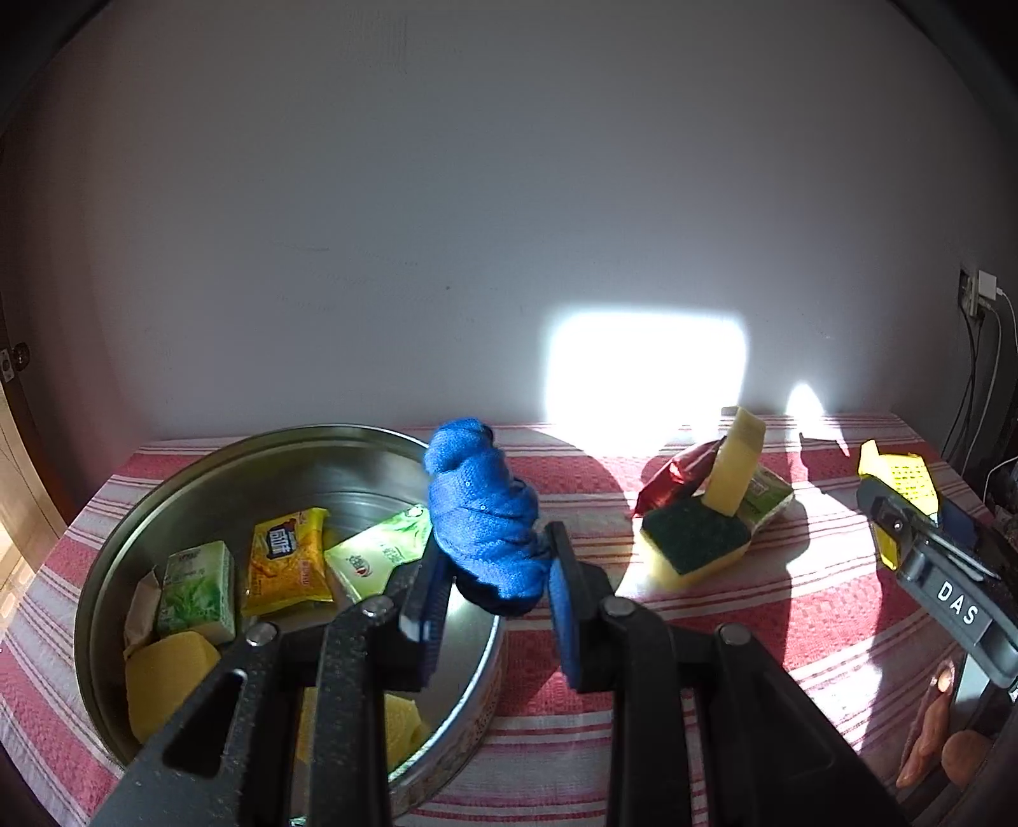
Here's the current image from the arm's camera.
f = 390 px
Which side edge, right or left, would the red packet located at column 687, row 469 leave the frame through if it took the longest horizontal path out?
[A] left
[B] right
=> [A] left
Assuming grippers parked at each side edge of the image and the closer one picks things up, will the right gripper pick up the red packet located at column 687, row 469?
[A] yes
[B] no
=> [A] yes
